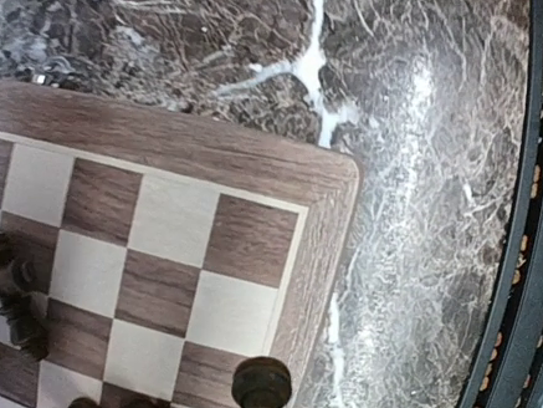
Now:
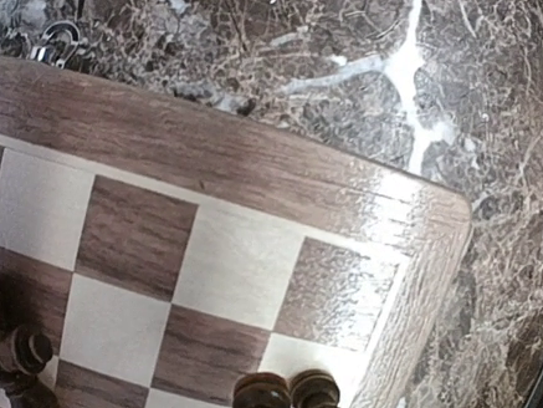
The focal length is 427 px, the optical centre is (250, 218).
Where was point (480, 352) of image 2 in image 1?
[411, 307]
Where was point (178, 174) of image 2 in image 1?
[129, 153]
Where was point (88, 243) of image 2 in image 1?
[70, 206]
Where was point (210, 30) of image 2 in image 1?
[159, 55]
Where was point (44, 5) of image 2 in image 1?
[44, 46]
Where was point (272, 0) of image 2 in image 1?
[204, 29]
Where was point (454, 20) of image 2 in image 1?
[352, 24]
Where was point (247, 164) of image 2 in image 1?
[175, 143]
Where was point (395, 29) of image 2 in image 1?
[301, 38]
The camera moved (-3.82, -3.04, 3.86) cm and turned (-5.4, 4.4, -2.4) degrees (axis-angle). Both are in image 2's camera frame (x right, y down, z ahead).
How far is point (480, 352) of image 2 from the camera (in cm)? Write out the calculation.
In image 1: (411, 307)
Lens distortion: too large to triangulate
Estimated depth ≈ 15.7 cm
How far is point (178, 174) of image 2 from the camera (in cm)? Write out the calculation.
In image 1: (129, 153)
Lens distortion: small
With the camera's turn undone = (129, 153) rotated by (5.4, -4.4, 2.4) degrees = (94, 103)
Shift in x = 94 − 178 = -84 px
Pixels from centre = 94 − 250 = -156 px
Depth = (focal length × move right − pixels from centre × move ahead) / shift = (427 × (-3.82) − (-156) × 3.86) / (-84) = (-1631.14 − (-602.16)) / (-84) = -1028.98 / (-84) = 12.2 cm
